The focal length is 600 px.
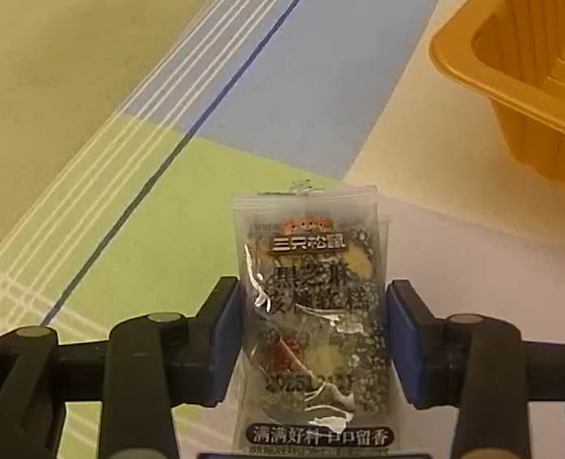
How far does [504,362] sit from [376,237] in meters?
0.07

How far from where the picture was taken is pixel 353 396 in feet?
0.46

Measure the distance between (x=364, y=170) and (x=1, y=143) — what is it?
0.67 m

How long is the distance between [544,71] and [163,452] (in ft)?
0.86

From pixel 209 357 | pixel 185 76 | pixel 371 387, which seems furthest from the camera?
pixel 185 76

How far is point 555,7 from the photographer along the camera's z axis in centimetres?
25.7

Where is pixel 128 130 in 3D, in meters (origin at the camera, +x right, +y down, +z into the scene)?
(-0.076, -0.047, 0.286)

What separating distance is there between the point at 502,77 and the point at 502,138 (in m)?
0.07

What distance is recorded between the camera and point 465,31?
20.6cm

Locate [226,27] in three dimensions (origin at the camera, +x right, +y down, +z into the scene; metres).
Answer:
(-0.032, -0.110, 0.319)

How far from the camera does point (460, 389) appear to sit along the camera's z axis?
100mm

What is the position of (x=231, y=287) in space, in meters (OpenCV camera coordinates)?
(-0.012, 0.014, 0.143)

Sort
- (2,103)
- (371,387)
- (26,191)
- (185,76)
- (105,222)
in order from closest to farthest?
(371,387)
(105,222)
(185,76)
(26,191)
(2,103)

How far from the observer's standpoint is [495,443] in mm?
67

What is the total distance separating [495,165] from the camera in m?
0.25

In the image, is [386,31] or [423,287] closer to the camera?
[423,287]

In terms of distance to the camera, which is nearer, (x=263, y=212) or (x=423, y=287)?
(x=263, y=212)

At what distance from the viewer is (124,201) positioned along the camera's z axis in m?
0.26

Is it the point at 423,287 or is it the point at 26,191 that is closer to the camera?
the point at 423,287

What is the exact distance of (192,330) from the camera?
0.11 metres

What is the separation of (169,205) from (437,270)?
11.6 centimetres

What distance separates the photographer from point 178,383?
0.335 ft

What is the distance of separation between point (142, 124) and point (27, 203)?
19.00 inches
